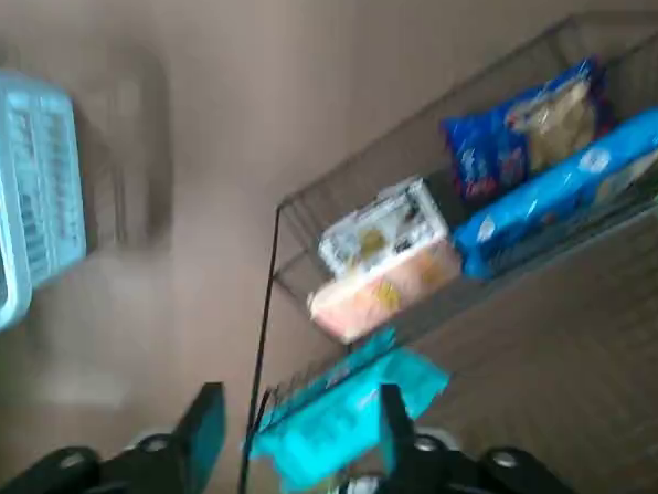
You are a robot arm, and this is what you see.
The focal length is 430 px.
Prompt: What depth does the camera see the teal chip bag near (342,418) at? Tell me briefly.
Response: 24.8 cm from the camera.

Prompt: Please give distance of point (314,256) from the teal chip bag near (342,418). Tell me briefly.
Response: That's roughly 37.7 cm.

Prompt: Point (40,53) nearer to the lens than point (532,91)? (Y/N)
Response: N

Prompt: Estimate the real-world distance between point (602,35) and point (532,91). Tell me briefly.
Response: The distance is about 11.7 cm.

Prompt: From the camera's point of view, is point (252,443) or point (509,53) farther away? Tell me briefly.
Response: That would be point (509,53).

Prompt: what is distance of point (602,35) to the camera
Tell me briefly.
Response: It's roughly 52.0 cm from the lens.

